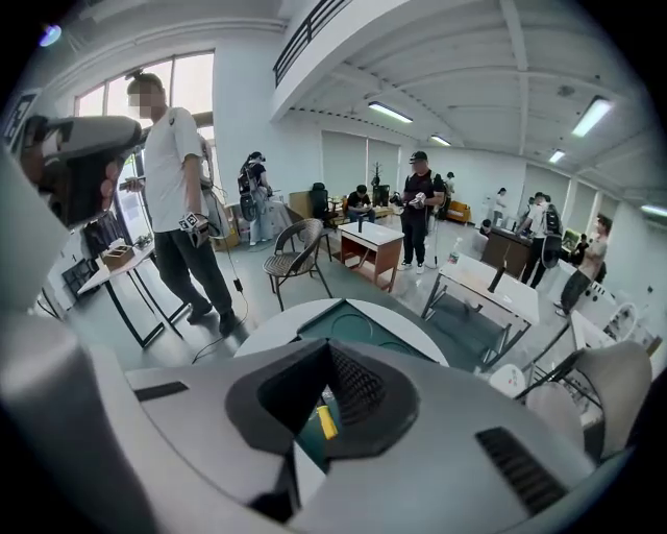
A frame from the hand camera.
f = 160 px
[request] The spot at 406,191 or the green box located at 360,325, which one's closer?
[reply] the green box located at 360,325
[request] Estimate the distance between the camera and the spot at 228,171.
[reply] 2.8 metres
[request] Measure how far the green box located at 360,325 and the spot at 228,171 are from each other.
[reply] 4.0 metres
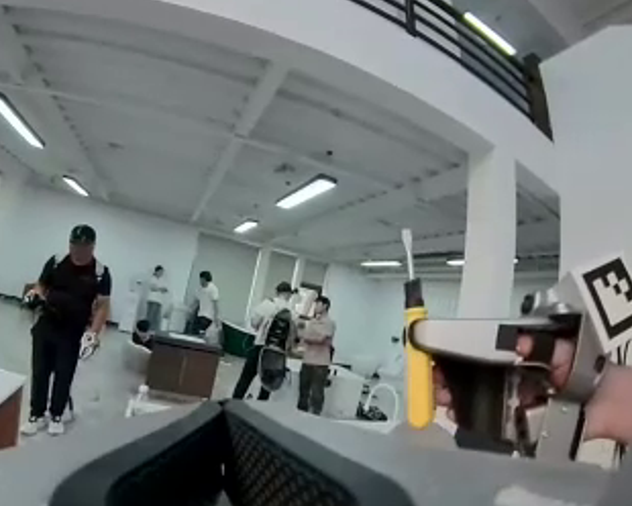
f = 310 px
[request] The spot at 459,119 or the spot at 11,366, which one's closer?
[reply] the spot at 459,119
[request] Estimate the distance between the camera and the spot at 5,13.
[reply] 1.0 metres
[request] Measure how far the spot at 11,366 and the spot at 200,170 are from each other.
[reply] 3.4 metres
